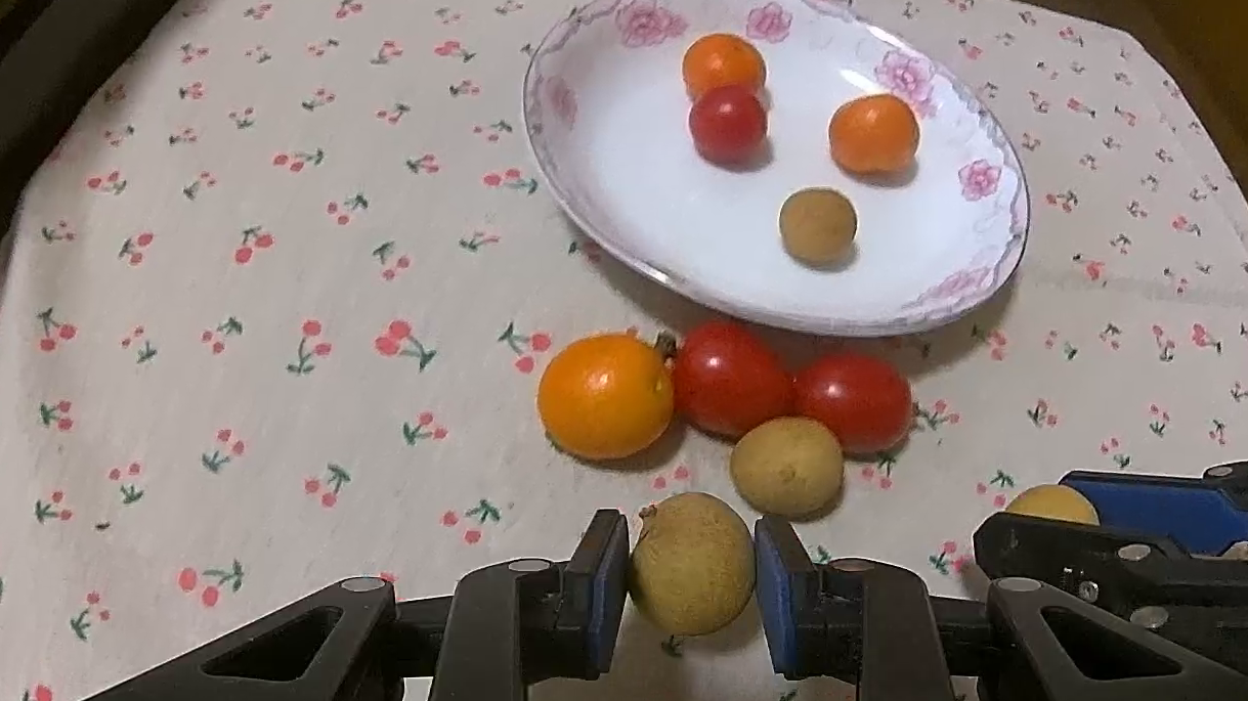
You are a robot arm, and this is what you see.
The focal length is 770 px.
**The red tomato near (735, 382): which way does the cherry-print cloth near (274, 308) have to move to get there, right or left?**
Right.

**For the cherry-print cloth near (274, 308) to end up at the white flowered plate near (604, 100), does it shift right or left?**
Right.

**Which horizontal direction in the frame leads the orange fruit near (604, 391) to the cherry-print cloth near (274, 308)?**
Left.

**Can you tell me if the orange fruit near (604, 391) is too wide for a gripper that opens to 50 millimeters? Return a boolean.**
False

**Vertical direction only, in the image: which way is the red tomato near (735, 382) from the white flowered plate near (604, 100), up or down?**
Down.

